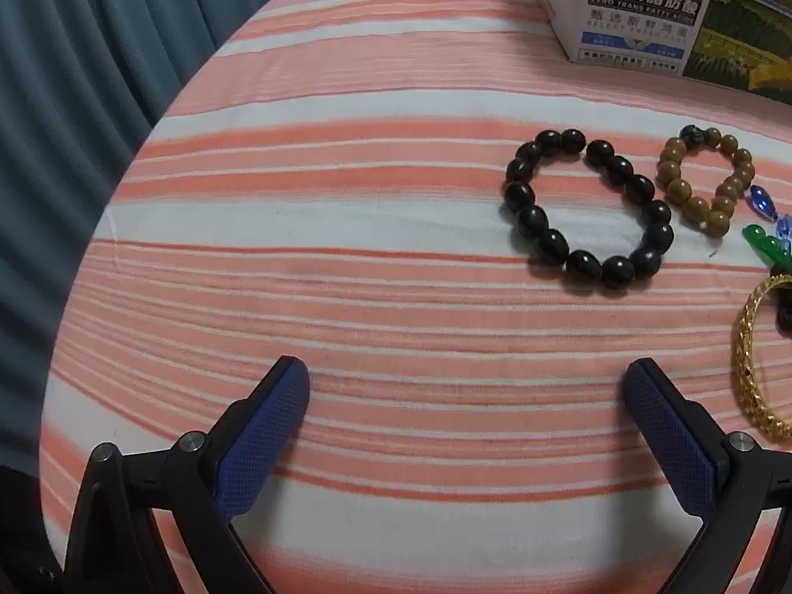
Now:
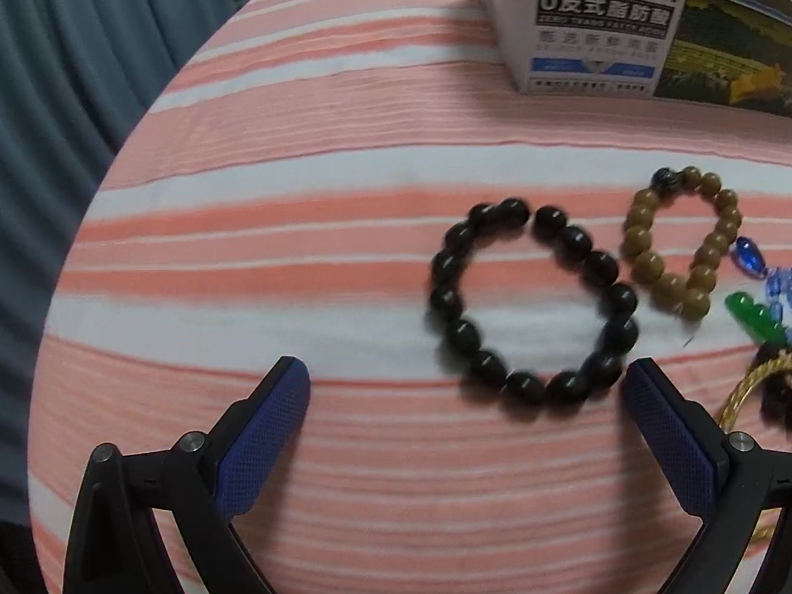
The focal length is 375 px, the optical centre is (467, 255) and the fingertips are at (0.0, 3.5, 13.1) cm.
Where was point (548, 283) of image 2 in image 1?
[598, 196]
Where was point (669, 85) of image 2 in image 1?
[696, 66]
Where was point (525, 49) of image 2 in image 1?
[577, 24]
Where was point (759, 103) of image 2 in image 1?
[775, 93]
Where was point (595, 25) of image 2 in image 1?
[636, 9]
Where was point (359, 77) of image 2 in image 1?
[428, 37]
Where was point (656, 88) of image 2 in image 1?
[684, 68]
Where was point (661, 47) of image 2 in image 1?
[690, 33]
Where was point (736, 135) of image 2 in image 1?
[753, 115]
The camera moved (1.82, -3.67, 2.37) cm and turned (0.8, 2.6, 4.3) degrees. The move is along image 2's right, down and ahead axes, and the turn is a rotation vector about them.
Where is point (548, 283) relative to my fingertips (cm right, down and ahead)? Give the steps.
In image 1: (598, 196)
Lens distortion: small
Without the rotation = (598, 196) rotated by (-0.8, -2.6, -4.3) degrees = (574, 193)
Shift in y = 193 − 283 = -90 px
Pixels from centre = 193 − 255 = -62 px
Depth = (focal length × move down − pixels from centre × move ahead) ÷ shift = (375 × (-3.67) − (-62) × 2.37) ÷ (-90) = (-1376.25 − (-146.94)) ÷ (-90) = -1229.31 ÷ (-90) = 13.7 cm
Right of the camera = (x − centre x) × depth ÷ focal length = (548 − 467) × 13.7 ÷ 375 = 3.0 cm
Down from the camera = (y − centre y) × depth ÷ focal length = (283 − 255) × 13.7 ÷ 375 = 1.0 cm
From the fingertips = (right, down, depth) − fingertips = (3.0, 1.0, 13.7) − (0.0, 3.5, 13.1) = (3.0, -2.5, 0.6) cm
Between the fingers? no
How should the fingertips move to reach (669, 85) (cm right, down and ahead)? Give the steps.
In image 1: (696, 66)
Lens distortion: too large to triangulate
Depth by eye ≈ 18.6 cm
Right of the camera ≈ 12.3 cm
Down from the camera ≈ -10.3 cm
From the fingertips = (right, down, depth) − fingertips = (12.3, -10.3, 18.6) − (0.0, 3.5, 13.1) = (12.3, -13.8, 5.5) cm
Between the fingers? no
